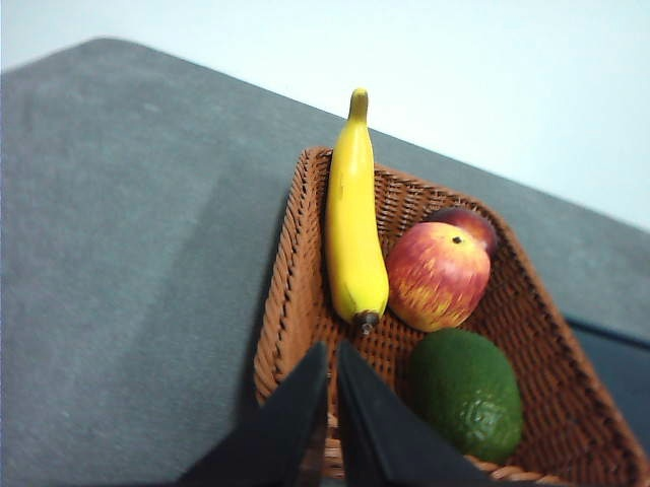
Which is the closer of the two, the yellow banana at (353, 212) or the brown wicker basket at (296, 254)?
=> brown wicker basket
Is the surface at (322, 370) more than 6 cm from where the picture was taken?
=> yes
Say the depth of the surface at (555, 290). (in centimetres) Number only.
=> 49.0
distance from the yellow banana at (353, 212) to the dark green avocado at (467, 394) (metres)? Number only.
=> 0.156
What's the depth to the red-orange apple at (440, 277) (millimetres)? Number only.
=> 297
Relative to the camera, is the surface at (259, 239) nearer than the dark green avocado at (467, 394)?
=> no
